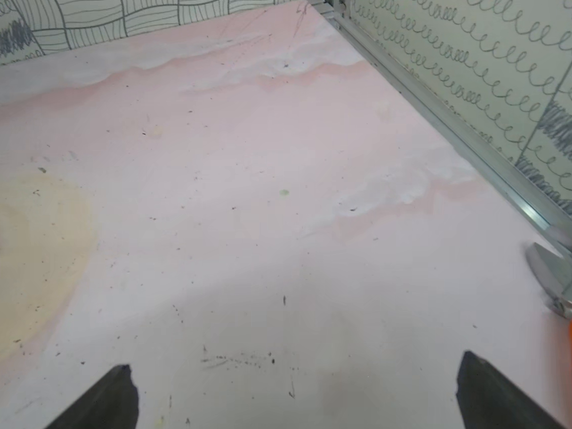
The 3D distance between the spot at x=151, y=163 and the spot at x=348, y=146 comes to 16 cm.
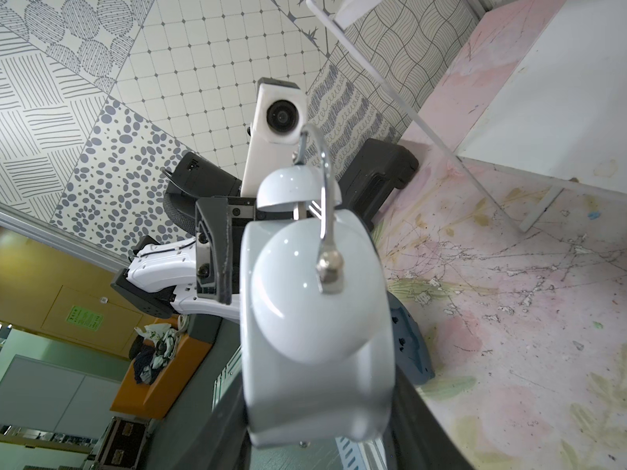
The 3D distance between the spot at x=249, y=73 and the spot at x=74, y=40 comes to 33 cm.
